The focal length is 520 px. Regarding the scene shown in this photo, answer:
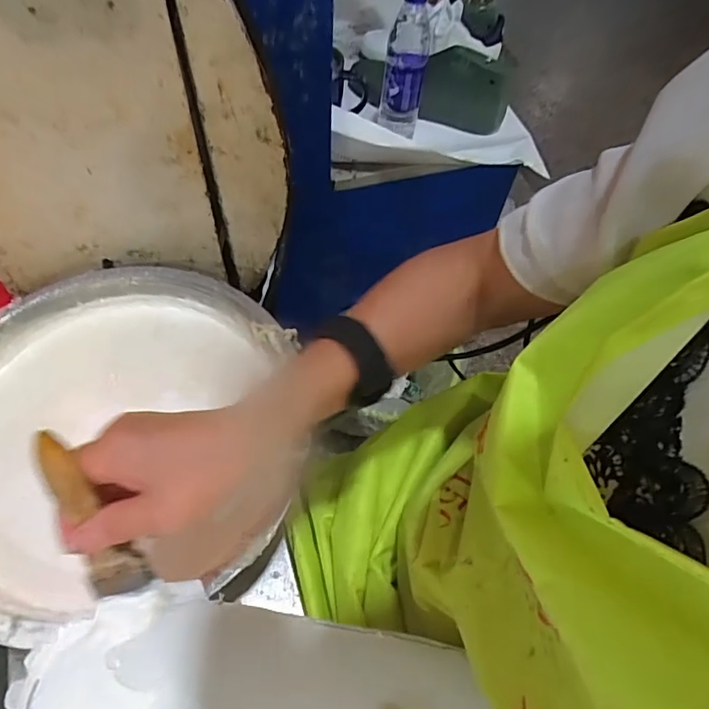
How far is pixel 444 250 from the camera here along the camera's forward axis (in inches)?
14.67

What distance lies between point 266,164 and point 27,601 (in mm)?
416

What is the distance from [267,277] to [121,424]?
0.361m

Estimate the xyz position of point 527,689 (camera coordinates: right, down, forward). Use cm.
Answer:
(8.4, 16.3, 25.6)

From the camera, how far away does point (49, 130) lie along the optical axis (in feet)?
1.331

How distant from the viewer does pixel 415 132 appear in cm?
87.0

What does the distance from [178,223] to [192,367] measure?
14.7 centimetres

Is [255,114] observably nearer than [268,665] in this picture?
No

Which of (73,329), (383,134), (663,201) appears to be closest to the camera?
(663,201)

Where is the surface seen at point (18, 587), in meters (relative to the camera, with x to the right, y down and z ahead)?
(-0.259, 0.180, 0.390)

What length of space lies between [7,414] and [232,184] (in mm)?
296

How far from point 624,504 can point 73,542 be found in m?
0.269

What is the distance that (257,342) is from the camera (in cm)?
50.3

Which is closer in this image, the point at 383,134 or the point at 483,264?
the point at 483,264

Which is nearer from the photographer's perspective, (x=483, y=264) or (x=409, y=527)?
(x=483, y=264)

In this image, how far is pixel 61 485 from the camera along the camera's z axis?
0.267 m

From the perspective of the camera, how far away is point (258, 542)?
0.386 metres

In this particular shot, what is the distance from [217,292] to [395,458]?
0.239m

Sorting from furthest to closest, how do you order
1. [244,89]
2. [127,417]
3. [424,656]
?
[244,89]
[424,656]
[127,417]

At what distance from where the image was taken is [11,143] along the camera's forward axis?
40.3cm

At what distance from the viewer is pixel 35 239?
0.482m

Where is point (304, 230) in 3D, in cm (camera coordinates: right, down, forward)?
(-9.7, -23.9, 100.5)

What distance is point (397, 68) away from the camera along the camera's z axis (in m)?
0.786
